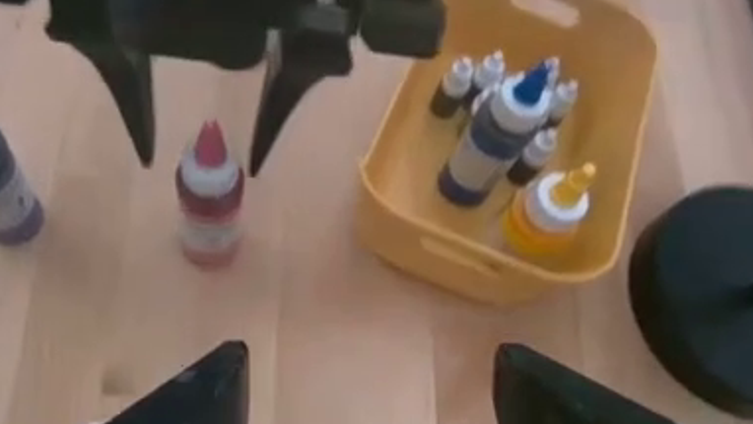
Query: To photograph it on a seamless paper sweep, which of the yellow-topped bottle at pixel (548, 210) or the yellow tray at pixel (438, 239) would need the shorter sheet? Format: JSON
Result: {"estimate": "the yellow-topped bottle"}
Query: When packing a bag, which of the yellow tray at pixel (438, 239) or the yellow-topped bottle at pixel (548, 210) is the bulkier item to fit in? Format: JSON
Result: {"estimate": "the yellow tray"}
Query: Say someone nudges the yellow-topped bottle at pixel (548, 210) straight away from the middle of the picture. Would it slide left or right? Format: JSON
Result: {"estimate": "right"}
